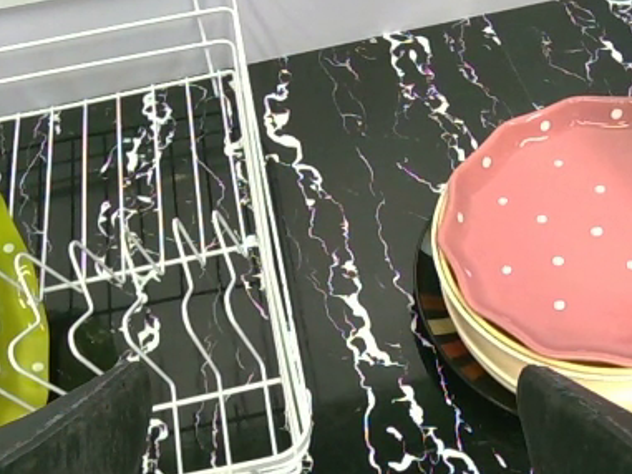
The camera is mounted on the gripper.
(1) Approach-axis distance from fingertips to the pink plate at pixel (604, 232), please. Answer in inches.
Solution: 8.1 inches.
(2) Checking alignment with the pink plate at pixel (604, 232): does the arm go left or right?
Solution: From what I can see, right.
